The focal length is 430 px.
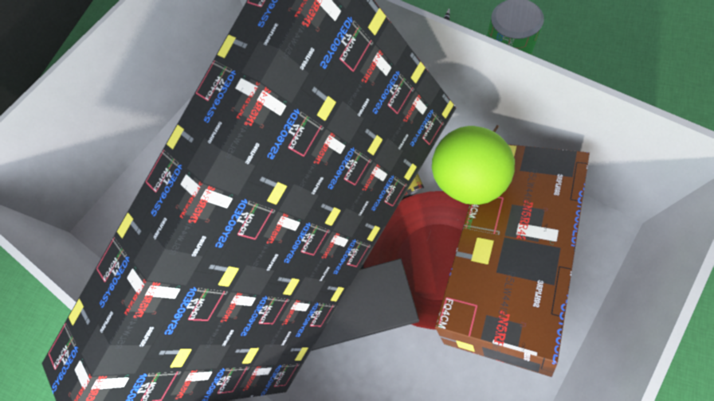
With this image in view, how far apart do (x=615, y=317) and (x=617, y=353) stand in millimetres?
58

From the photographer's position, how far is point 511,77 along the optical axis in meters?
0.41

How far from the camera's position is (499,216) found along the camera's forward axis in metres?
0.39

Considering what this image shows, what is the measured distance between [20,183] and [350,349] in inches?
16.06

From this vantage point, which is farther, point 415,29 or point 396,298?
point 415,29

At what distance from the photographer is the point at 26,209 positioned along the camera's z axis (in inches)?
19.58

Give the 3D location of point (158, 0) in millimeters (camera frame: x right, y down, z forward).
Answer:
(-233, -234, 503)

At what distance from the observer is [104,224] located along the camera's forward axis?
562 millimetres

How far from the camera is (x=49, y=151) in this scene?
0.48 m

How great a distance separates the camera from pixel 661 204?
43.8 centimetres

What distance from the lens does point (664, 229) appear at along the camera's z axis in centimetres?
41.1

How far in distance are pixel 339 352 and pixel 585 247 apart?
0.30 meters

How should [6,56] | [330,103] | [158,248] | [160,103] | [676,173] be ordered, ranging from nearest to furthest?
1. [158,248]
2. [330,103]
3. [676,173]
4. [160,103]
5. [6,56]

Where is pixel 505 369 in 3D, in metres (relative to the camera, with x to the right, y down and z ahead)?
(0.154, 0.176, 0.446)

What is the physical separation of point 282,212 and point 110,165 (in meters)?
0.39

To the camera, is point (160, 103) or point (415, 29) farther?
point (160, 103)

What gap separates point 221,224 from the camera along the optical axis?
0.26m

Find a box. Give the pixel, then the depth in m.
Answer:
(371,305), 0.408 m
